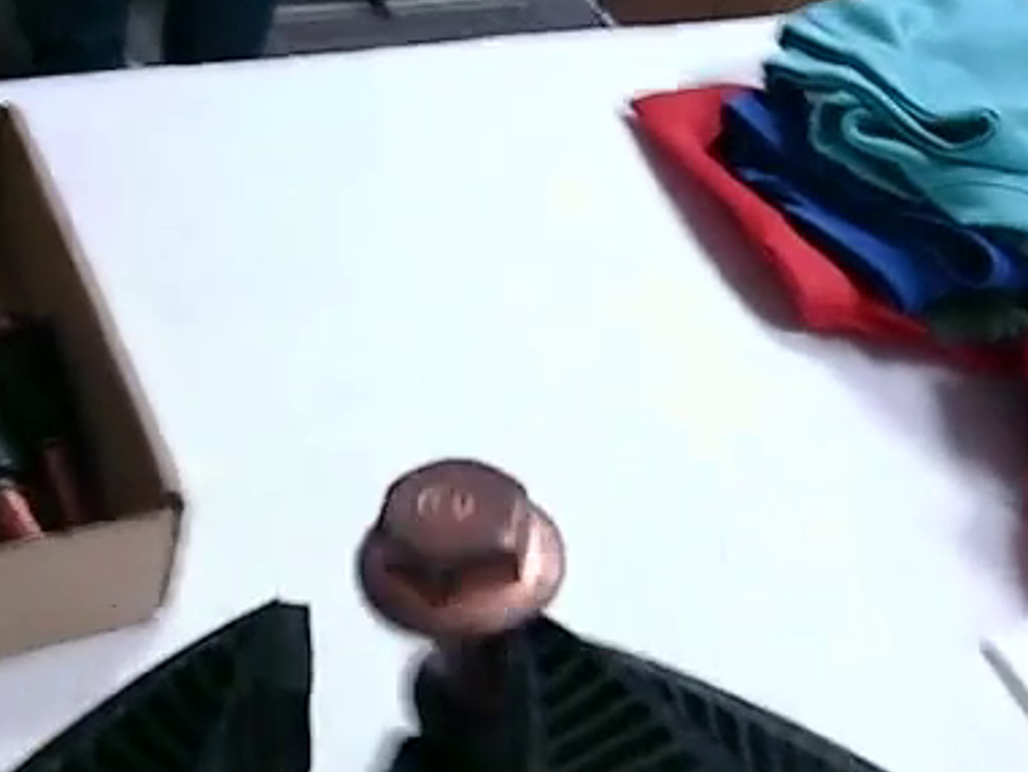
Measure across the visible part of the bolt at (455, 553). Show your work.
Physical size: about 2.1 cm
Opposite edges: (379, 513), (551, 603)
Apparent size = sqrt((551 - 379)^2 + (603 - 513)^2) = 194 px
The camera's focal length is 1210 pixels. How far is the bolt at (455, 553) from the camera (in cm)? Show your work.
Depth = focal length * physical size / apparent size = 1210 * 2.1 / 194 = 13.1 cm
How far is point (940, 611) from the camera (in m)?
0.40
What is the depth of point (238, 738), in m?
0.12
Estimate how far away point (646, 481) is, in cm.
40.0
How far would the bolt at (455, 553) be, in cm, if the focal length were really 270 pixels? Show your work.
Depth = focal length * physical size / apparent size = 270 * 2.1 / 194 = 2.9 cm
